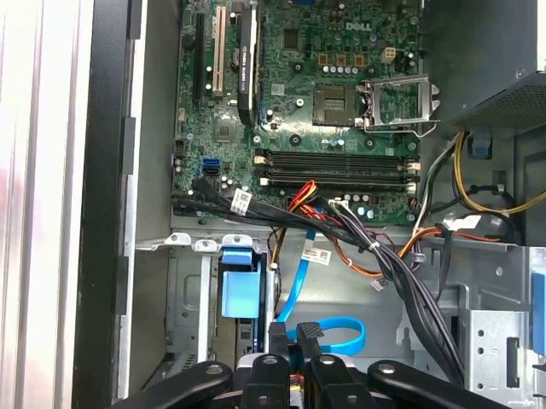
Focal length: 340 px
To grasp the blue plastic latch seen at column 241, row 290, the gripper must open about 2 centimeters.
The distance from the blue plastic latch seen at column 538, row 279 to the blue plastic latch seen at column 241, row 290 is 17 centimeters.
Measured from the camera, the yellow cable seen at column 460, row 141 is 33 centimeters away.
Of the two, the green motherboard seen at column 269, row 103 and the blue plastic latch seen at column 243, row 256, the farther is the green motherboard.
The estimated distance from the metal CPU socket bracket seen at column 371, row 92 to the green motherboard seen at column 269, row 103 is 10 centimeters.
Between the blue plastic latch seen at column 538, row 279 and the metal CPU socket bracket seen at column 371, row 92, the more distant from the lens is the metal CPU socket bracket.
